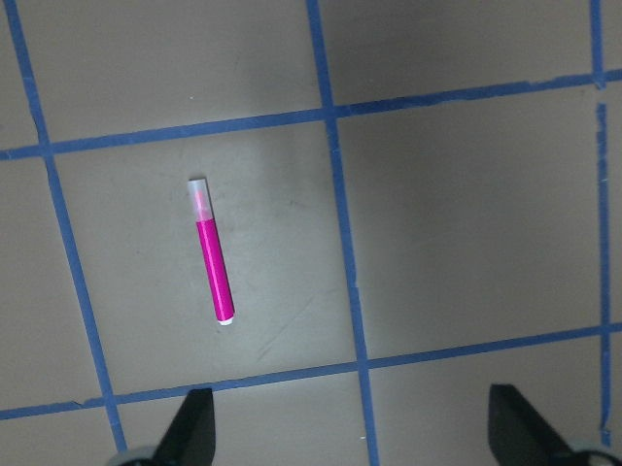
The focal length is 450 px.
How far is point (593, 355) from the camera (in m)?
0.448
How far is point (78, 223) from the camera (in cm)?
39.2
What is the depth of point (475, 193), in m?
0.408
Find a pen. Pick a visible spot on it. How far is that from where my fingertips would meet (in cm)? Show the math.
Where the fingertips would meet: pixel (348, 396), depth ~ 16.0 cm
Pen: pixel (197, 186), depth ~ 38.7 cm
Ahead = object depth - fingertip depth = 38.7 - 16.0 = 22.7 cm
Right of the fingertips ~ -11.2 cm
Down from the fingertips ~ -9.9 cm
Total distance = sqrt(ahead**2 + right**2 + down**2) = sqrt(22.7**2 + (-11.2)**2 + (-9.9)**2) = 27.2 cm
